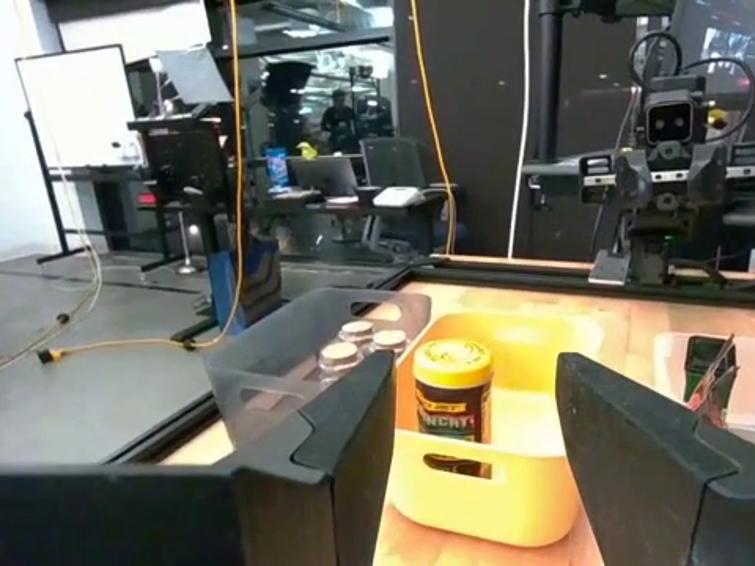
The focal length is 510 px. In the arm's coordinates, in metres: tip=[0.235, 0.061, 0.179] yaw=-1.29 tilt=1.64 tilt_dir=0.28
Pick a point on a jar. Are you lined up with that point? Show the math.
Jar: at (452, 392)
Spot straight below the gripper: below the picture
Gap right in the picture ≈ 0.005 m
Gap up in the picture ≈ 0.171 m
Picture right, in the arm's axes = (cos(yaw), sin(yaw)) = (cos(-1.29), sin(-1.29)) = (0.277, -0.961)
Picture up, in the arm's axes = (-sin(yaw), cos(yaw)) = (0.961, 0.277)
Move = gap right * picture right + gap up * picture up = 0.005 * (0.277, -0.961) + 0.171 * (0.961, 0.277) = (0.166, 0.043) m
Goal = tip + move = (0.235, 0.061) + (0.166, 0.043) = (0.401, 0.104) m
Length of the move = sqrt(0.166^2 + 0.043^2) = 0.171 m
Lined up (within 0.02 m)? 0.171 >= 0.02, so no
